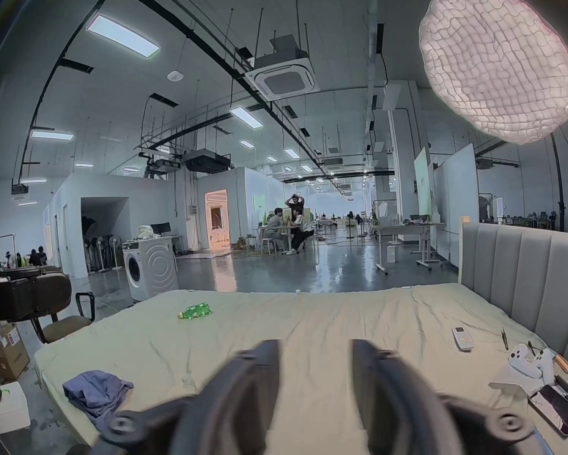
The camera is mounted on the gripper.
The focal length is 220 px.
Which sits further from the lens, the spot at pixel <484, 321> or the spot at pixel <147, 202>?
spot at pixel <147, 202>
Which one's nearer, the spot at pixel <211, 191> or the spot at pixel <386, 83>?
spot at pixel <386, 83>
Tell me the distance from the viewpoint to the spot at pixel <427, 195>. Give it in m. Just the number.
3.42
